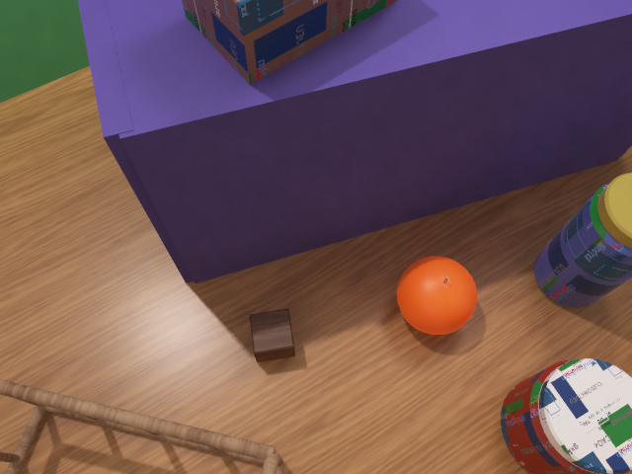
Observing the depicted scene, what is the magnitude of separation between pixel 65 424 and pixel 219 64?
13.51 inches

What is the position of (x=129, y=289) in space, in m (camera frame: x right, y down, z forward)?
(-0.184, 0.052, 0.522)

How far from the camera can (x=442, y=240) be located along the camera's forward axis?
55.2 centimetres

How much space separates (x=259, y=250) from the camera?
1.659 feet

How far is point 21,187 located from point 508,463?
560mm

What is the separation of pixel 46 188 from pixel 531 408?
52.1cm

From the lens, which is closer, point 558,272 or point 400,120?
point 400,120

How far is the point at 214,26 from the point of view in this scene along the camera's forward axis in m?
0.32

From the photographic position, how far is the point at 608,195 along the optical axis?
1.351 feet

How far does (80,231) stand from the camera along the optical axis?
54.9 centimetres

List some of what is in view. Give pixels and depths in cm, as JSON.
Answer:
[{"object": "cube", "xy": [272, 335], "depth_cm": 46.7}]

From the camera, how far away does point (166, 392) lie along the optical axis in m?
0.48

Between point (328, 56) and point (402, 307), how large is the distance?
0.777ft

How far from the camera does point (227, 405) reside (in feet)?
1.56

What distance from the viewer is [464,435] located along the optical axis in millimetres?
467

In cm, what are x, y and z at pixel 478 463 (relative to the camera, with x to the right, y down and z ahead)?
(14.1, 19.7, 45.7)

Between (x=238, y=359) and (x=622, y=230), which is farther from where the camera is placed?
(x=238, y=359)

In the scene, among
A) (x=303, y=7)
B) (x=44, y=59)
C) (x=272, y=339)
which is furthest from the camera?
(x=44, y=59)
